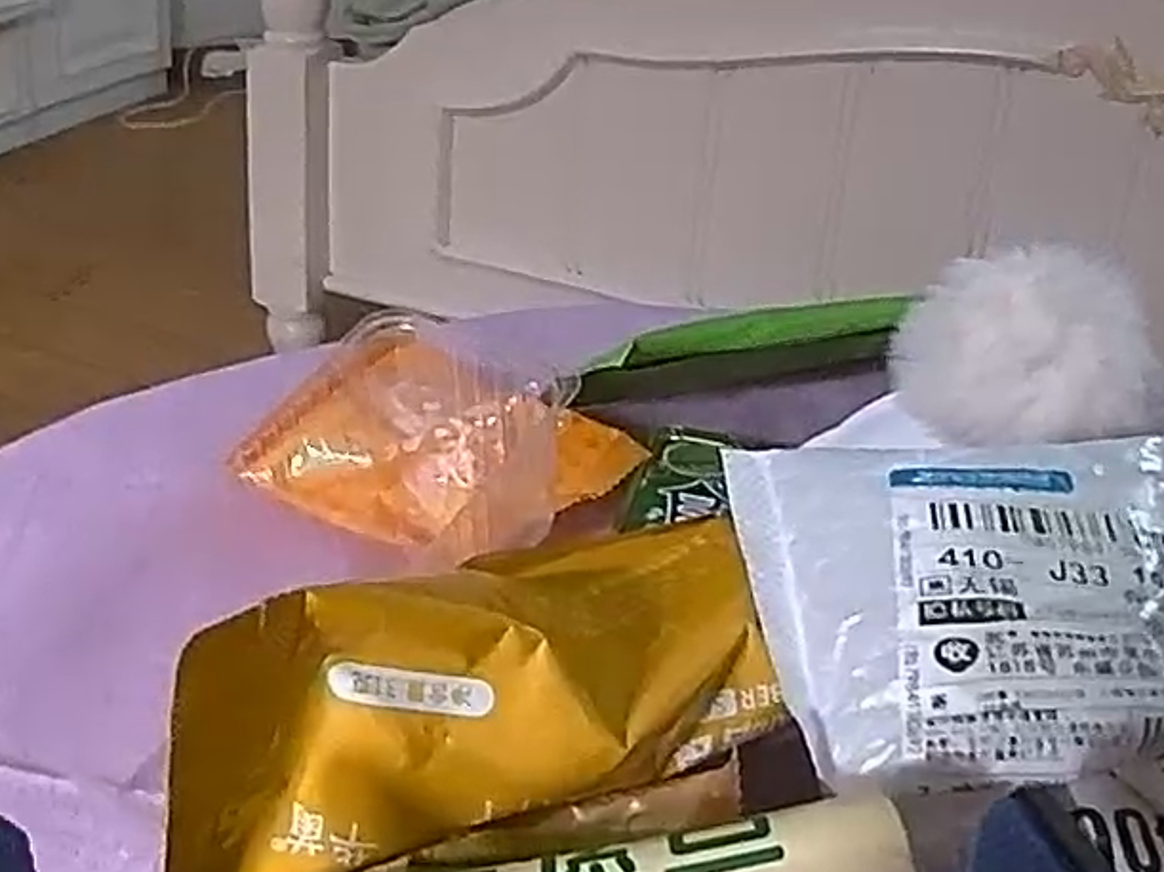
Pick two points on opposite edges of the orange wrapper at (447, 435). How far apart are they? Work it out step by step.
Actual size ≈ 5.0 cm
Endpoints: (391, 549), (482, 364)
Size in the image = √((482 - 391)² + (549 - 364)²) = 206 px
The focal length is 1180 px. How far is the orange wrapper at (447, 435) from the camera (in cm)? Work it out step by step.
Distance from the camera = focal length × actual size / size in the image = 1180 × 5.0 / 206 = 28.6 cm
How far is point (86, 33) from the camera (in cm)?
230.4
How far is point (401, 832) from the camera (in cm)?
15.0
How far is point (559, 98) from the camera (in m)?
1.118
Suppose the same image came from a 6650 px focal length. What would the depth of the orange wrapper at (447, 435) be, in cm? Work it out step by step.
Distance from the camera = focal length × actual size / size in the image = 6650 × 5.0 / 206 = 161.4 cm
